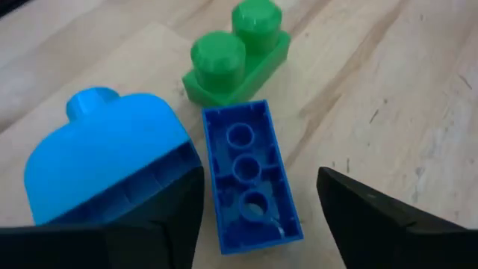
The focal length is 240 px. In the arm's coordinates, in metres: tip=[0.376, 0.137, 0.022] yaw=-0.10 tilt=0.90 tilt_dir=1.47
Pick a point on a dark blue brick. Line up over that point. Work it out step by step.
Dark blue brick: pixel (250, 175)
Going straight down, the gripper lands at: (263, 177)
Offset right in the image: about -0.007 m
Offset up in the image: about -0.002 m
Image right, in the arm's axes = (cos(yaw), sin(yaw)) = (cos(-0.10), sin(-0.10)) = (0.995, -0.100)
Image up, in the arm's axes = (-sin(yaw), cos(yaw)) = (0.100, 0.995)
Move = offset right * image right + offset up * image up = -0.007 * (0.995, -0.100) + (-0.002) * (0.100, 0.995) = (-0.007, -0.001) m
New position = tip + move = (0.376, 0.137) + (-0.007, -0.001) = (0.369, 0.136) m
Length of the move = sqrt((-0.007)^2 + (-0.001)^2) = 0.007 m
Lined up before the move (within 0.02 m)? 0.007 < 0.02, so yes
